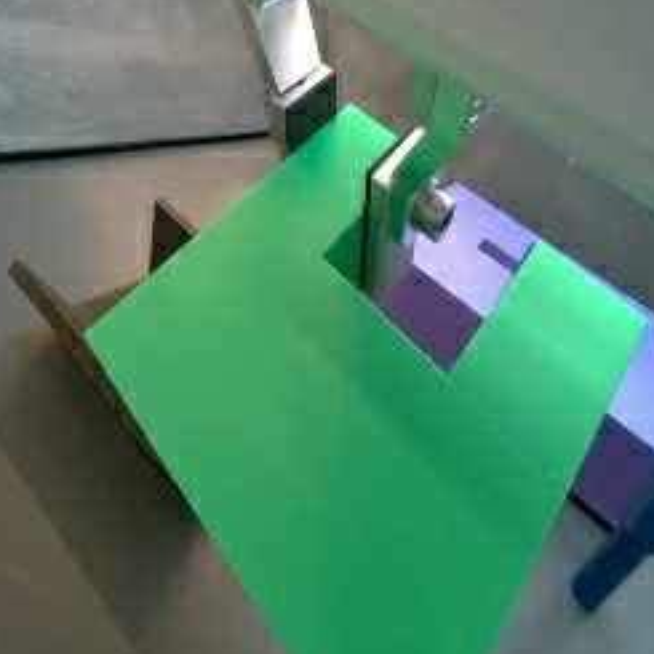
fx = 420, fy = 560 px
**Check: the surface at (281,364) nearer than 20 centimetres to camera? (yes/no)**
yes

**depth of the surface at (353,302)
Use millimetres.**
106 millimetres

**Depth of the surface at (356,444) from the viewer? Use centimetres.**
9.1 centimetres

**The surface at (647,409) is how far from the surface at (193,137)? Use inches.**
17.2 inches

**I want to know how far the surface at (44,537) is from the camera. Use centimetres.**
15.9 centimetres

